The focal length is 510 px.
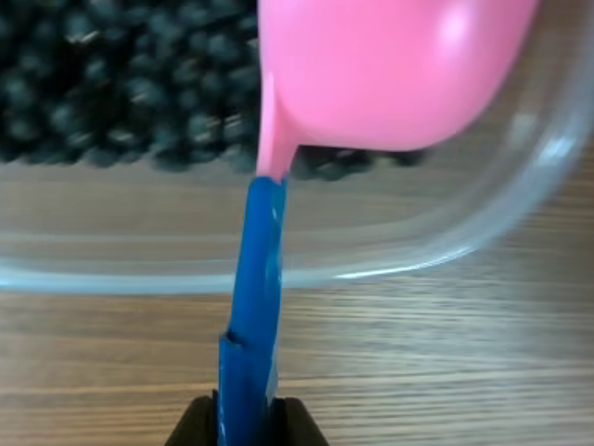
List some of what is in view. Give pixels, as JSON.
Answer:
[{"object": "pink scoop", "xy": [397, 35]}]

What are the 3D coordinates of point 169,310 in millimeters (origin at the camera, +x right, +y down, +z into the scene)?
(-52, 35, 200)

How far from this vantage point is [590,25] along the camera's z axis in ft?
0.583

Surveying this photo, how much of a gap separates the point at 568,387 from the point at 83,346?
0.760 ft

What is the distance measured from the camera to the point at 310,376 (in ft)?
0.749

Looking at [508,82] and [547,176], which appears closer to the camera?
[508,82]

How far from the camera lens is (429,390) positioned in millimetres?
245

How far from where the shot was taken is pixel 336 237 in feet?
0.650

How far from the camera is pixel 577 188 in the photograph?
0.207 m

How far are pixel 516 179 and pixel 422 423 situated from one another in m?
0.131

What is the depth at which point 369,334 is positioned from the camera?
0.732ft

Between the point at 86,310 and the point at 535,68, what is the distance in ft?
0.611

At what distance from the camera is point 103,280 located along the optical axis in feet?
0.620

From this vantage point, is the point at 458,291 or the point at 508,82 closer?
the point at 508,82

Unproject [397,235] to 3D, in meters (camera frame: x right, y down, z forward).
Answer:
(0.039, 0.005, 0.203)

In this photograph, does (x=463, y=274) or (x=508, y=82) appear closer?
(x=508, y=82)

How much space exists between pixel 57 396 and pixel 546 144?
0.222 m

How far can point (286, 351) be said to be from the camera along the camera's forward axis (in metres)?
0.219
